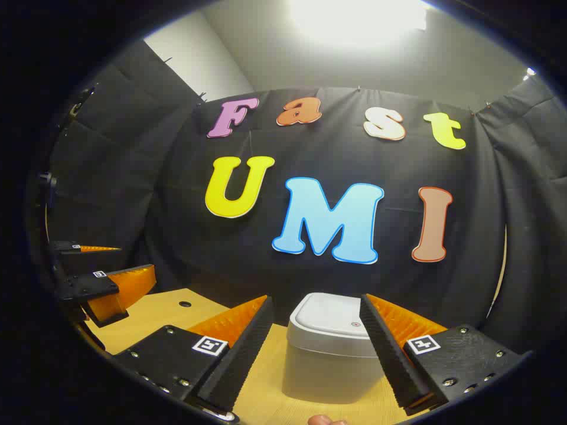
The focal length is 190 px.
Query: Of point (423, 277) and the closed garbage bin near (333, 348), which one is farther from the camera?
Result: point (423, 277)
Query: Of point (403, 195) and point (235, 173), which one is farther from the camera?
Result: point (235, 173)
Query: Of point (298, 353) and point (186, 218), which one is farther from the camera?
Result: point (186, 218)
Query: Of point (212, 246) and point (345, 344), which one is farther from the camera?
Result: point (212, 246)
Query: How far do you reckon point (186, 218) is from the closed garbage bin near (333, 348), in millimetres? Leave out the unit.
Result: 811
